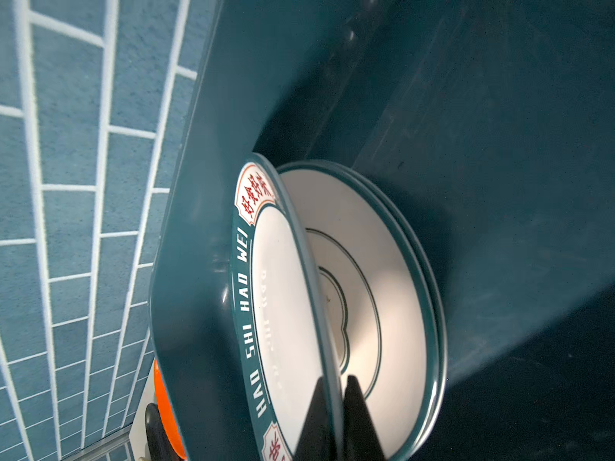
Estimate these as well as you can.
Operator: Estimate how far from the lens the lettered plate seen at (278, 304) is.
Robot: 17.7 centimeters
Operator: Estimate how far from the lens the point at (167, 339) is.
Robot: 24.7 centimeters
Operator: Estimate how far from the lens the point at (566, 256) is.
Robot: 9.2 centimeters
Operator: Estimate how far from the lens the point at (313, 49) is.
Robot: 15.1 centimeters
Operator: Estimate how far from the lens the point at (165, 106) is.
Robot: 25.8 centimeters
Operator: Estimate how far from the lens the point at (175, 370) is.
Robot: 23.8 centimeters
